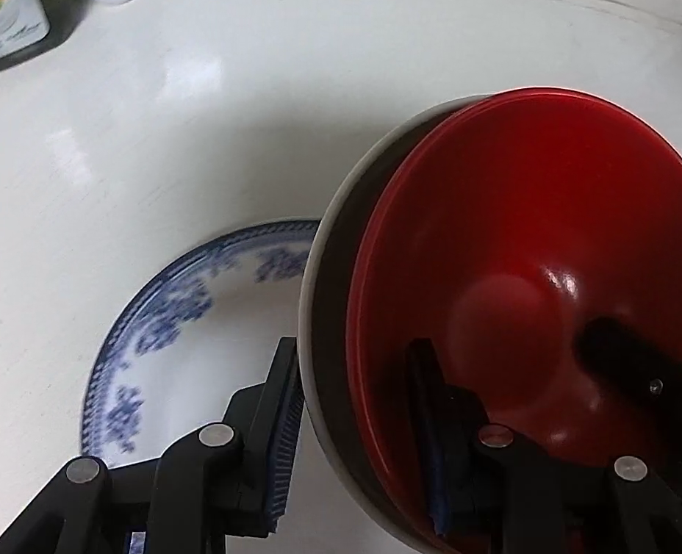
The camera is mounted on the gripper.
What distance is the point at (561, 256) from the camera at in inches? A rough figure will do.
6

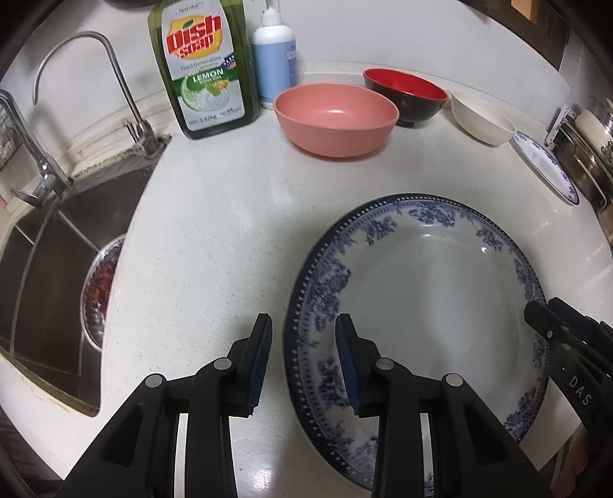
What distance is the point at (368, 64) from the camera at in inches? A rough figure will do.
11

